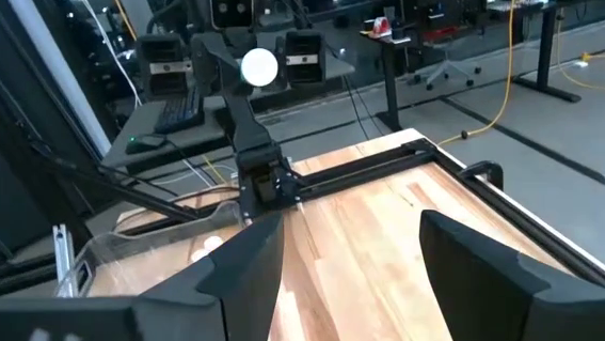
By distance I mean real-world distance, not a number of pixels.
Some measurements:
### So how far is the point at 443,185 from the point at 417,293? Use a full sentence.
The point at 443,185 and the point at 417,293 are 10.6 inches apart.

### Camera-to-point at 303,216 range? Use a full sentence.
Relative to the camera, the point at 303,216 sits at a depth of 27.2 inches.

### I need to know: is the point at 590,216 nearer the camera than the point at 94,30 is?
Yes.

